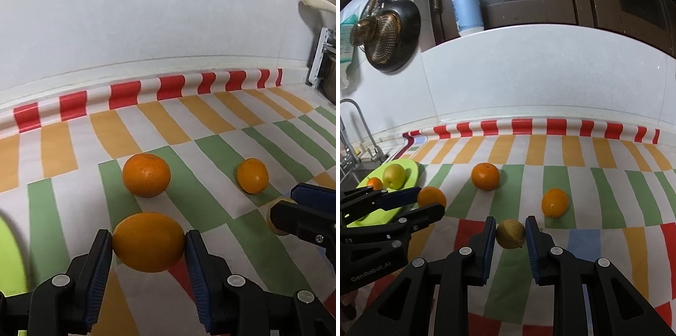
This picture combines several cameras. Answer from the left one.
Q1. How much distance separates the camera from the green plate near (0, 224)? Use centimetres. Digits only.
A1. 15.6

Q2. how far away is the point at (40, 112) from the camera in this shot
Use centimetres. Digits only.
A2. 27.8

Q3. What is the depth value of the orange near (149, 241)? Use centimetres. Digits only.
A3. 11.0

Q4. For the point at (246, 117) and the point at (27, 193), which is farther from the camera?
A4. point at (246, 117)

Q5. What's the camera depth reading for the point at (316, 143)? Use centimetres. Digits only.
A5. 31.5

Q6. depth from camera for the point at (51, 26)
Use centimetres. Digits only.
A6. 23.6

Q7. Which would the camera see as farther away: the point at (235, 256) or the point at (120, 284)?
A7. point at (235, 256)

